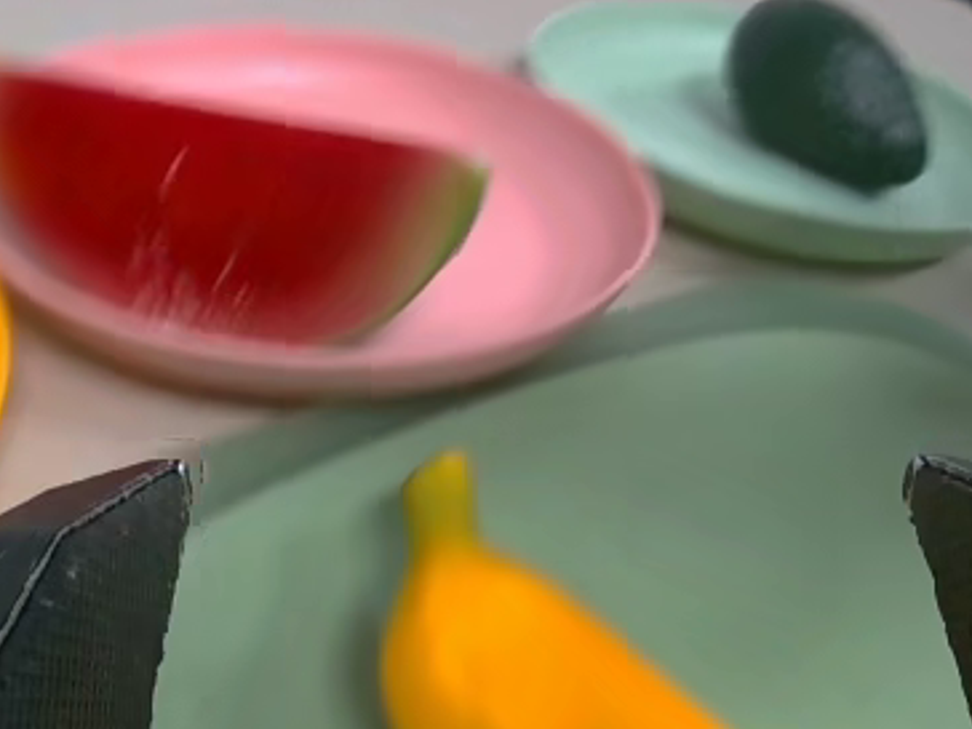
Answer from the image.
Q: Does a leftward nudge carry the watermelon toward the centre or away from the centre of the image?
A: away from the centre
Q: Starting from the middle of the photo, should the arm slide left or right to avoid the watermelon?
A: right
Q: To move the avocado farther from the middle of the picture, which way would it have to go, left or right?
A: right
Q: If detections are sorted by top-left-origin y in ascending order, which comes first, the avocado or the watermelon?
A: the avocado
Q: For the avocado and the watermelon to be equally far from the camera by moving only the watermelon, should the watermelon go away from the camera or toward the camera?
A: away from the camera
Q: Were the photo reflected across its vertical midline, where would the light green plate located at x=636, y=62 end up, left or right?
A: left
